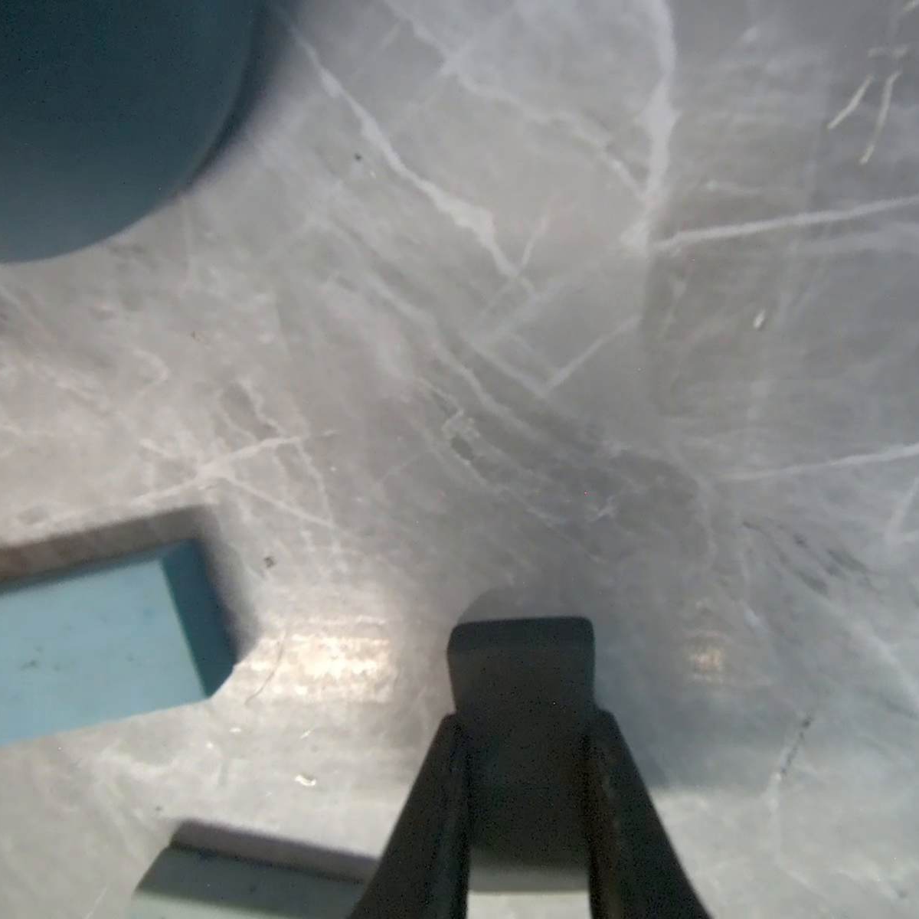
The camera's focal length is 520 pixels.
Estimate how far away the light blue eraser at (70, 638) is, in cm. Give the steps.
Real size ≈ 2.5 cm
Edges: (55, 572), (90, 724)
Size in pixels = √((90 - 55)² + (724 - 572)²) = 156 px
Depth = focal length · real size / size in pixels = 520 · 2.5 / 156 = 8.3 cm
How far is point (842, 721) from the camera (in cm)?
9.9
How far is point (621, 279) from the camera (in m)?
0.085
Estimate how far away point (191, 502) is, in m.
0.091
